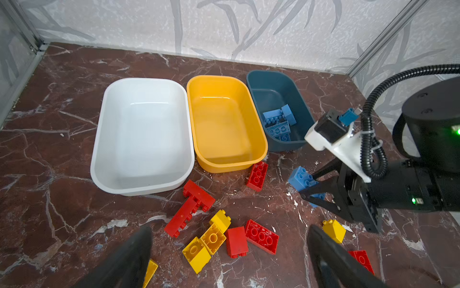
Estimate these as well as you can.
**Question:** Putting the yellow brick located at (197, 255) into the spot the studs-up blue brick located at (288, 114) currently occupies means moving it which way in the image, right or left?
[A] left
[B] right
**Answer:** [B] right

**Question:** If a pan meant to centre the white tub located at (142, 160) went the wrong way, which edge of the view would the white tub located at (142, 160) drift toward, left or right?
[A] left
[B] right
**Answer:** [A] left

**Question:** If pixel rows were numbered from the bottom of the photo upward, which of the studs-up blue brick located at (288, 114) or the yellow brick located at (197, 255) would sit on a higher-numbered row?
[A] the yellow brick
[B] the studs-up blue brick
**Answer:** [B] the studs-up blue brick

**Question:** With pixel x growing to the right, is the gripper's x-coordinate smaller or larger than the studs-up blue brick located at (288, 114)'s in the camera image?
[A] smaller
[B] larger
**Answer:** [A] smaller

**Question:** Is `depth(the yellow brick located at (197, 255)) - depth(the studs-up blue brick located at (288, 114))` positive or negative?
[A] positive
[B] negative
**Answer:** [B] negative

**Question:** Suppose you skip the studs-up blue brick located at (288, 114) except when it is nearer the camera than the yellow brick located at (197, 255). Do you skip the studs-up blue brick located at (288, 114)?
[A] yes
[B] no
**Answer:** [A] yes

